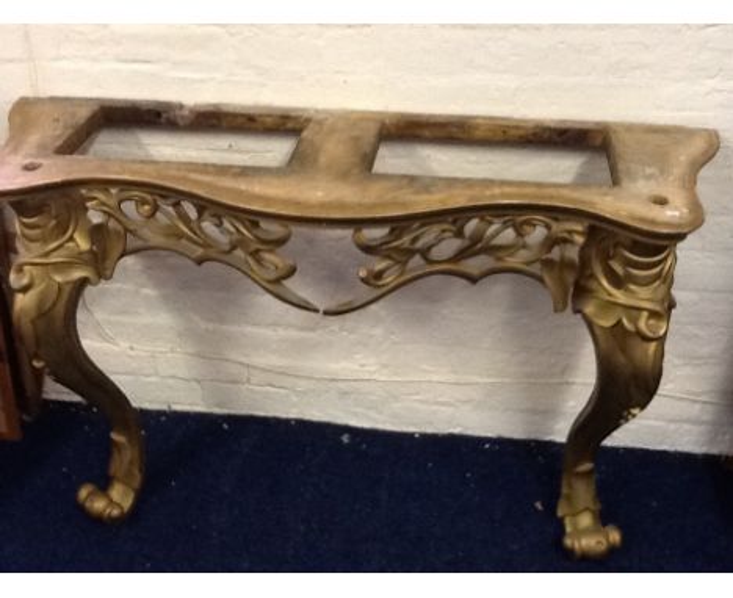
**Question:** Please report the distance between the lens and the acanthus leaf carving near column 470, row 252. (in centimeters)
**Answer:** It's about 253.9 cm away.

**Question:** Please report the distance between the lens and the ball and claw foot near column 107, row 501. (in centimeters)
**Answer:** It's about 297.8 cm away.

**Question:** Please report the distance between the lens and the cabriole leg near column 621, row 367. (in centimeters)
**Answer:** It's about 254.7 cm away.

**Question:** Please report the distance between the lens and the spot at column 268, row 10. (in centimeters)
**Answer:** It's about 268.5 cm away.

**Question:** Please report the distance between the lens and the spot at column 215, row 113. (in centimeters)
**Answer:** It's about 274.9 cm away.

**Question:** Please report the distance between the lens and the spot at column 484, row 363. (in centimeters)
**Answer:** It's about 310.1 cm away.

